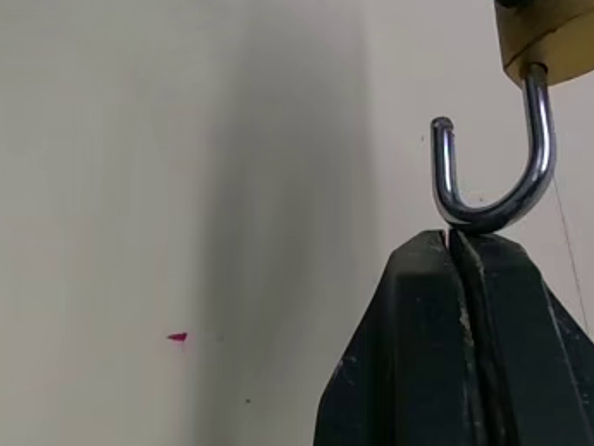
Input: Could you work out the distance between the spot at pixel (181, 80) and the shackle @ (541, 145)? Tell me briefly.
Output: Looks like 17.3 cm.
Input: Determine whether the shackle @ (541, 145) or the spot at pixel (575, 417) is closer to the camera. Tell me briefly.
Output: The spot at pixel (575, 417), it seems.
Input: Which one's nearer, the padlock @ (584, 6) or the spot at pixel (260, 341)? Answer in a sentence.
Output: That's the padlock @ (584, 6).
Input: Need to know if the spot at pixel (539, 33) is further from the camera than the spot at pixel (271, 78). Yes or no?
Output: No.
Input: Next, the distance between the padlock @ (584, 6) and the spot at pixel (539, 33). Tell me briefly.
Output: About 0.8 cm.
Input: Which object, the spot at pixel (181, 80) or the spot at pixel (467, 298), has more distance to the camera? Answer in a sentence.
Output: The spot at pixel (181, 80) is the more distant one.
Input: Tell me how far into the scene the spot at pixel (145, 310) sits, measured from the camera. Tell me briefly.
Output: Roughly 19.4 cm from the viewpoint.
